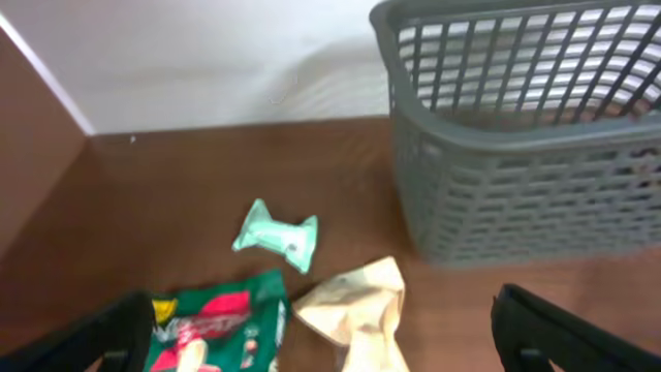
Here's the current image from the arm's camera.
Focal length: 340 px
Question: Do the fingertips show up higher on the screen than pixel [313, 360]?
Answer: Yes.

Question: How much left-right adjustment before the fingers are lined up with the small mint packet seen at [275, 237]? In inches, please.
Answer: My estimate is 3.2 in to the left.

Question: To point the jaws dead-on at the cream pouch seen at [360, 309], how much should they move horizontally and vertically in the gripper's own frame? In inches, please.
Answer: Shift 1.3 in to the right and 9.1 in down.

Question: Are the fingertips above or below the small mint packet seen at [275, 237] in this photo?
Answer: The fingertips appear below the small mint packet seen at [275, 237] in the photo.

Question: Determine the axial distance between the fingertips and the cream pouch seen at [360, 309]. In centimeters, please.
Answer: 22.1 cm along the approach axis.

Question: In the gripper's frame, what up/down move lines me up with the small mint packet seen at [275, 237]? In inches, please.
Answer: You'd move 8.1 in down.

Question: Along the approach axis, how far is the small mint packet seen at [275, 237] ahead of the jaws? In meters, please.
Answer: I'd say 0.331 m.

